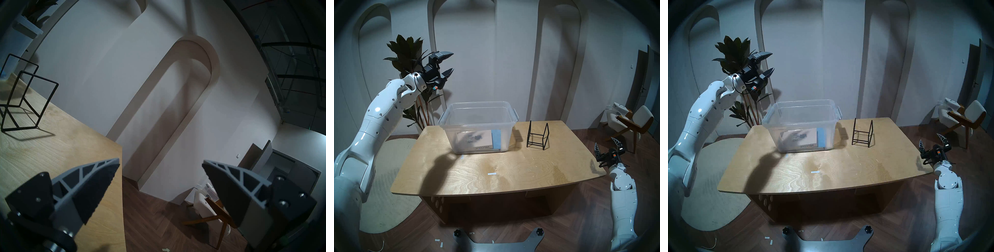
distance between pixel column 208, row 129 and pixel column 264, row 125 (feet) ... 6.3
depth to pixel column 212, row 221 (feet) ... 4.9
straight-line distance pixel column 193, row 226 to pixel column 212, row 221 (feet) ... 1.0
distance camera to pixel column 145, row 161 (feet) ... 6.0
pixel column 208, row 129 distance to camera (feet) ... 5.9
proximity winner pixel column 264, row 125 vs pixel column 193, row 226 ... pixel column 193, row 226
